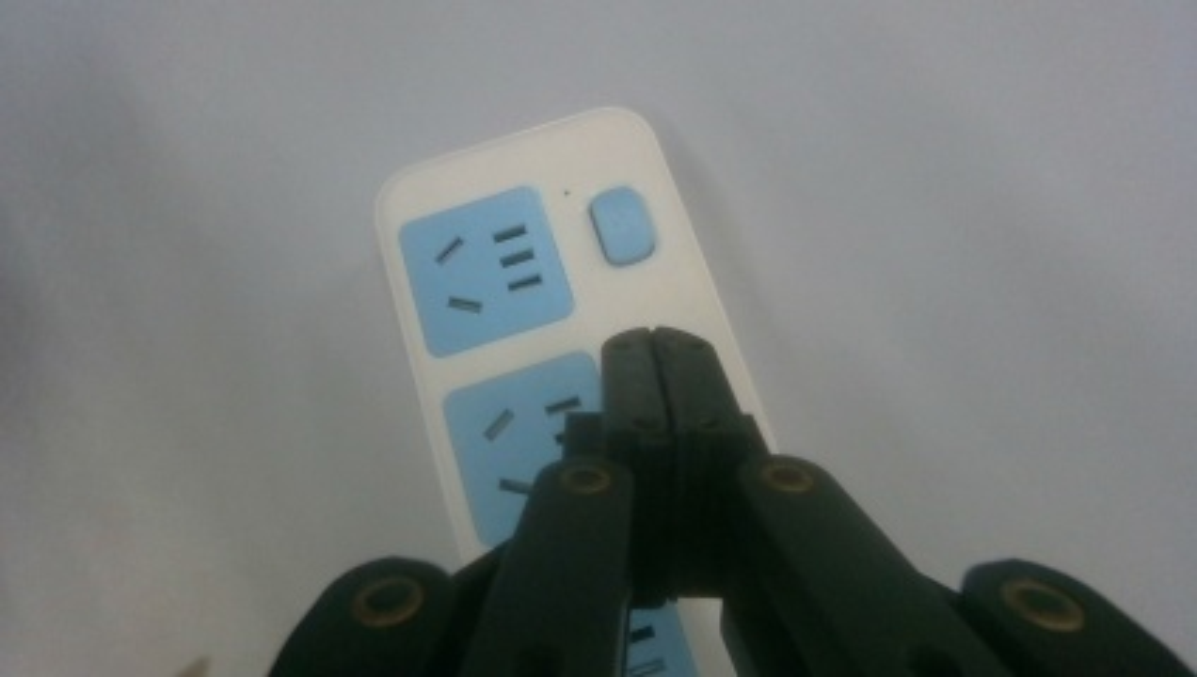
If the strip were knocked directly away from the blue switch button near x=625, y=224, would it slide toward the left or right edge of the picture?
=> left
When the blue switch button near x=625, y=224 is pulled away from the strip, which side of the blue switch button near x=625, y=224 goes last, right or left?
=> left
